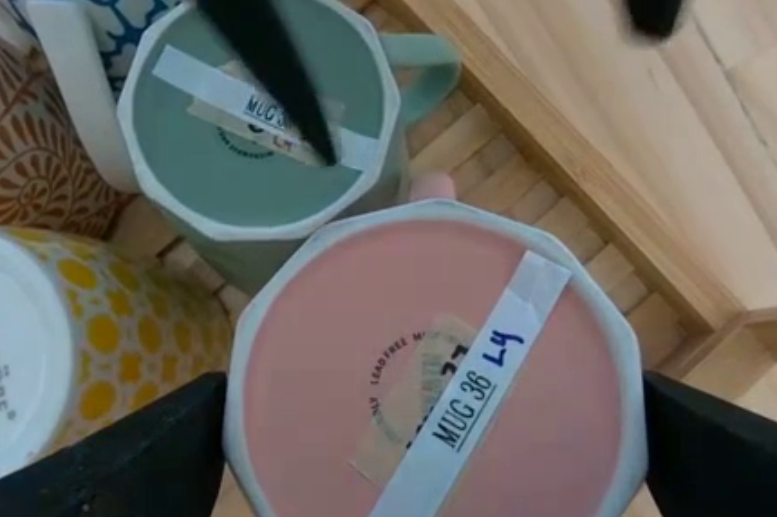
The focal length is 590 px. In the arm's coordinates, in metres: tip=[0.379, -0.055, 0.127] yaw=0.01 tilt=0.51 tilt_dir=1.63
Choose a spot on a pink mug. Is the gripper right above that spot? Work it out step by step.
Pink mug: pixel (429, 407)
Where the gripper would land: (438, 394)
Gap right in the image ≈ -0.002 m
Gap up in the image ≈ -0.002 m
Image right, in the arm's axes = (cos(yaw), sin(yaw)) = (cos(0.01), sin(0.01)) = (1.000, 0.010)
Image up, in the arm's axes = (-sin(yaw), cos(yaw)) = (-0.010, 1.000)
Move = gap right × image right + gap up × image up = -0.002 × (1.000, 0.010) + (-0.002) × (-0.010, 1.000) = (-0.002, -0.002) m
Target = tip + move = (0.379, -0.055) + (-0.002, -0.002) = (0.377, -0.057) m
Length of the move = √((-0.002)² + (-0.002)²) = 0.003 m
Lined up (within 0.02 m)? 0.003 < 0.02, so yes
